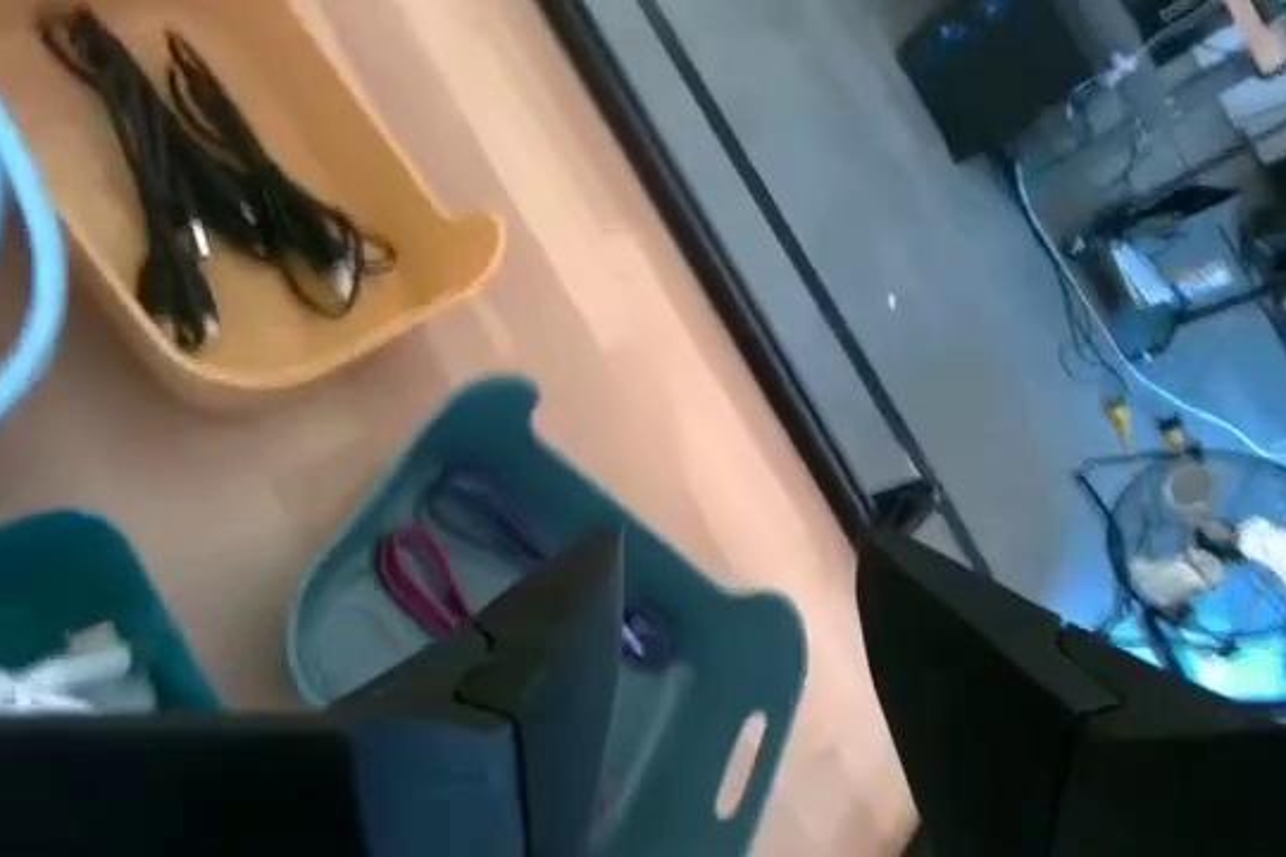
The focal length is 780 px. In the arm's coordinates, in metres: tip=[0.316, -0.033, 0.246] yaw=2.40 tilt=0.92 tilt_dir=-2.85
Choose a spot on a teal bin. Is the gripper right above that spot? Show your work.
Teal bin: pixel (41, 579)
Spot straight below the gripper: (337, 678)
Error right in the picture ≈ -0.101 m
Error up in the picture ≈ 0.023 m
Picture right, in the arm's axes = (cos(yaw), sin(yaw)) = (cos(2.40), sin(2.40)) = (-0.737, 0.675)
Picture up, in the arm's axes = (-sin(yaw), cos(yaw)) = (-0.675, -0.737)
Move = error right × picture right + error up × picture up = -0.101 × (-0.737, 0.675) + 0.023 × (-0.675, -0.737) = (0.059, -0.085) m
New position = tip + move = (0.316, -0.033) + (0.059, -0.085) = (0.375, -0.118) m
Length of the move = √(0.059² + (-0.085)²) = 0.103 m
Lined up (within 0.02 m)? 0.103 ≥ 0.02, so no
